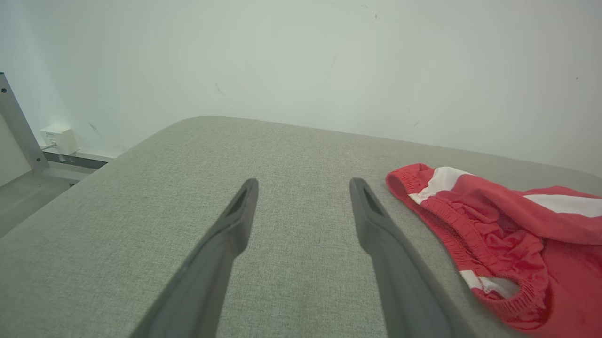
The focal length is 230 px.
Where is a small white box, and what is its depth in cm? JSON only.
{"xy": [57, 138], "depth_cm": 76.0}
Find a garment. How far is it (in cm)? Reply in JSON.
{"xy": [508, 235], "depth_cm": 23.2}
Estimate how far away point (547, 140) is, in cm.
63.8
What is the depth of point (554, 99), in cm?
58.1
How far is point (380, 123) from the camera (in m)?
0.667
